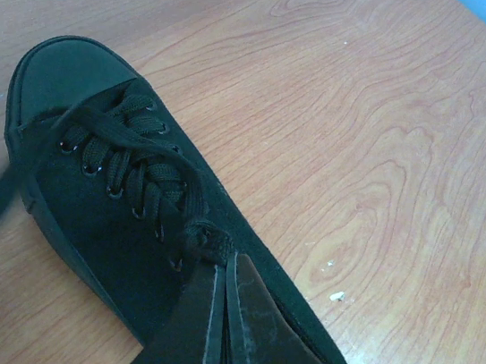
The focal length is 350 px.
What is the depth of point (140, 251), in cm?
15.4
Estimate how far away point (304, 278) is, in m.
0.214
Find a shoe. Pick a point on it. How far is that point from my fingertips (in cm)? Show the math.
Where the fingertips would meet: at (226, 277), depth ≈ 9.5 cm
Shoe: at (113, 181), depth ≈ 16.1 cm
Forward = object depth - fingertip depth = 16.1 - 9.5 = 6.6 cm
Right of the fingertips ≈ -5.2 cm
Down from the fingertips ≈ -2.1 cm
Total distance = sqrt(forward^2 + right^2 + down^2) = sqrt(6.6^2 + (-5.2)^2 + (-2.1)^2) = 8.7 cm
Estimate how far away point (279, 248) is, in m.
0.219
